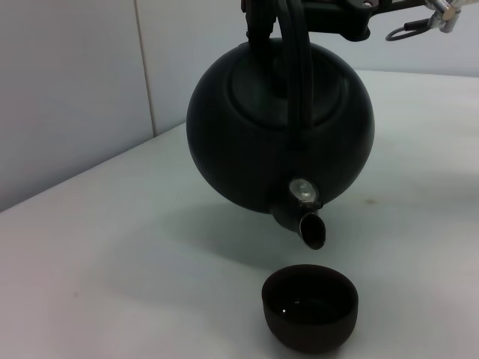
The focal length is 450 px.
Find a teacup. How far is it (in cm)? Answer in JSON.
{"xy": [308, 307], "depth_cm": 26.6}
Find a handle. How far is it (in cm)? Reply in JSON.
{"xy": [296, 67], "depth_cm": 23.0}
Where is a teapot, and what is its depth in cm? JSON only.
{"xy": [281, 143], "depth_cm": 25.3}
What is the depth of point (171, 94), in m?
0.58
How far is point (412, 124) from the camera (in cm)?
54.3
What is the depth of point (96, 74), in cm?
47.5
